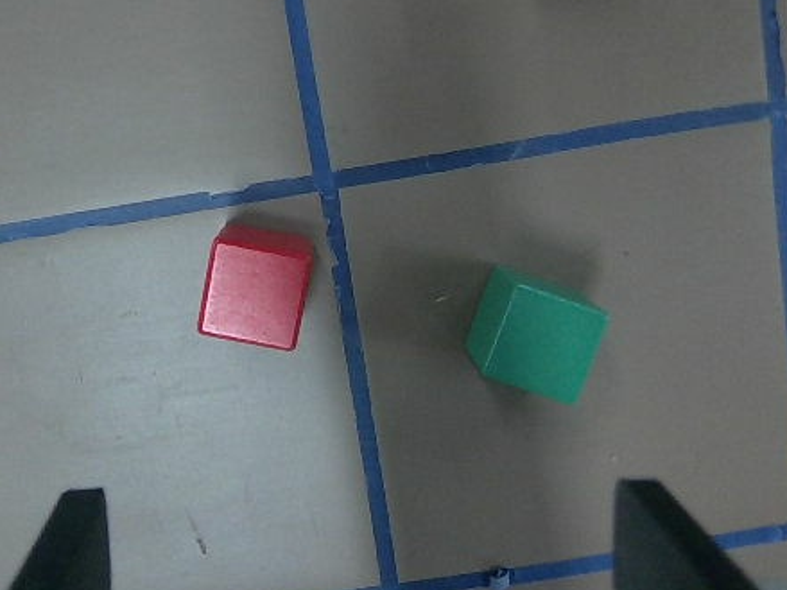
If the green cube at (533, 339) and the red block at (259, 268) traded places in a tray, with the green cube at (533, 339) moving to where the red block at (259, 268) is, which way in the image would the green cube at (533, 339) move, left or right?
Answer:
left
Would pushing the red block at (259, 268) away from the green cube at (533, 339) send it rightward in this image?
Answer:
no
